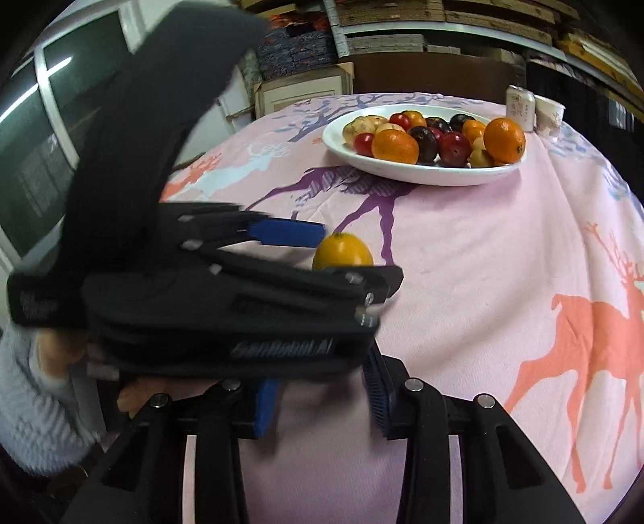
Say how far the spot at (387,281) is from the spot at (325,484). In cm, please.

Looks like 10.6 cm.

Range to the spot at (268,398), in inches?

3.2 in from the camera.

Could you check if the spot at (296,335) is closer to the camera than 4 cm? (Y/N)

N

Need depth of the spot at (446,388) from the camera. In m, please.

0.103 m or so.

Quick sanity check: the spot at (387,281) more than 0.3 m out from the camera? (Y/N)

N

